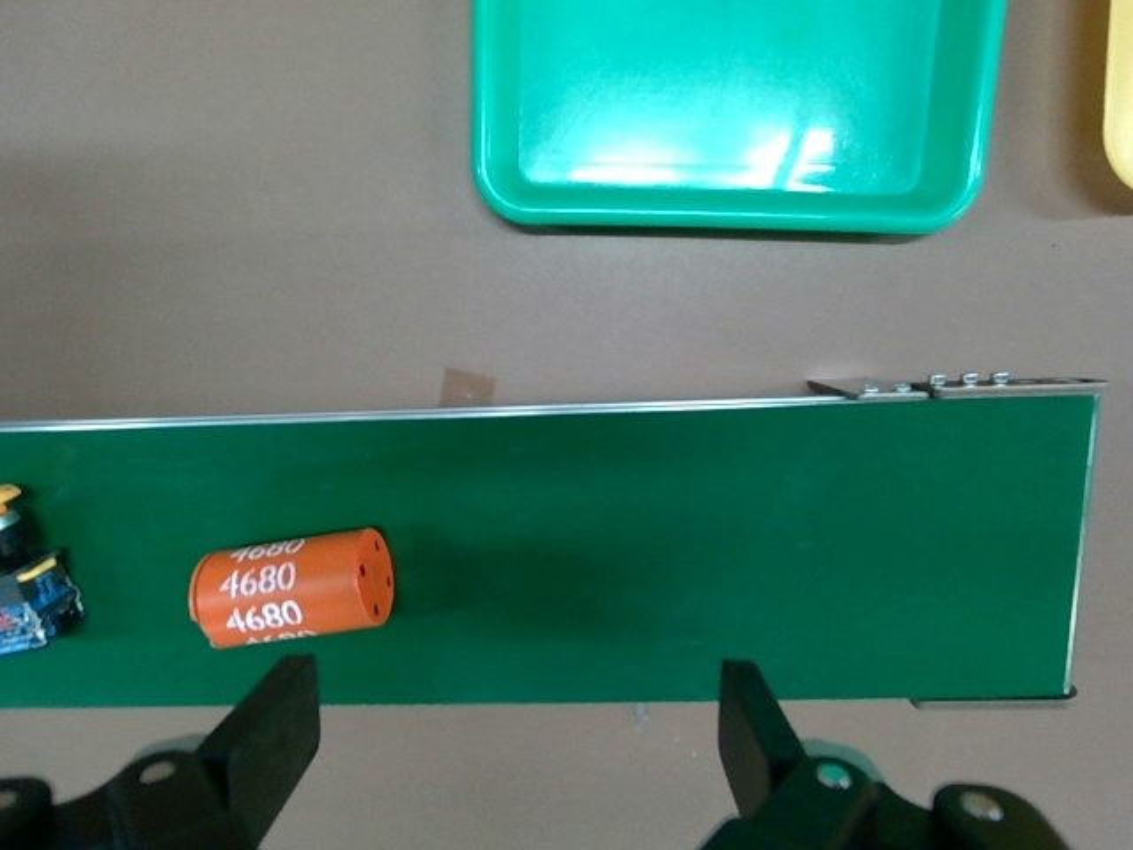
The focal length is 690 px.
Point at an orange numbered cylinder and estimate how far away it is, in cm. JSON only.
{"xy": [328, 583], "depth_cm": 29.6}
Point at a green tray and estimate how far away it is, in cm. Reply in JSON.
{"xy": [659, 114], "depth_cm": 35.6}
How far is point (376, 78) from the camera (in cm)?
35.9
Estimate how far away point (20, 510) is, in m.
0.338
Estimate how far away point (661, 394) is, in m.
0.383
